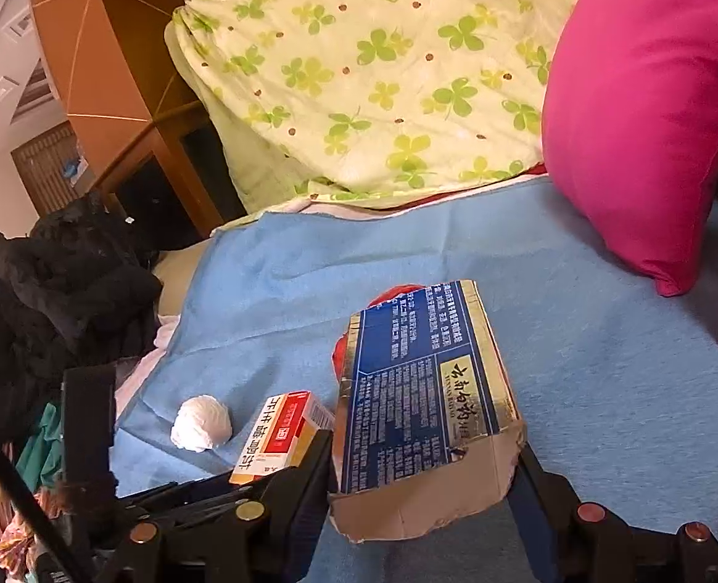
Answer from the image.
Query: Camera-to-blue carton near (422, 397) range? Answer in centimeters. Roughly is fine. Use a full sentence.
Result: Looking through the camera, the blue carton near (422, 397) is about 11 centimeters away.
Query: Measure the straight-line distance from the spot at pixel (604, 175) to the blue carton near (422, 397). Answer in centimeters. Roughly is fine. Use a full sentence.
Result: The blue carton near (422, 397) lies at a distance from the spot at pixel (604, 175) of about 31 centimeters.
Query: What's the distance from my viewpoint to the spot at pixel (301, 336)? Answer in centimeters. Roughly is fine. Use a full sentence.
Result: Along the camera's viewing axis, the spot at pixel (301, 336) is 45 centimeters out.
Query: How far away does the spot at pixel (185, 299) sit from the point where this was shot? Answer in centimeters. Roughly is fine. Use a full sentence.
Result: From where the picture was taken, the spot at pixel (185, 299) is about 70 centimeters away.
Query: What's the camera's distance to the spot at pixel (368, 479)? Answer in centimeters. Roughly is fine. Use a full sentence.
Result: The spot at pixel (368, 479) has a depth from the camera of 9 centimeters.
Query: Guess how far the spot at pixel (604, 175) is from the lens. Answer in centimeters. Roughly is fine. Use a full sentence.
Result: Looking through the camera, the spot at pixel (604, 175) is about 29 centimeters away.
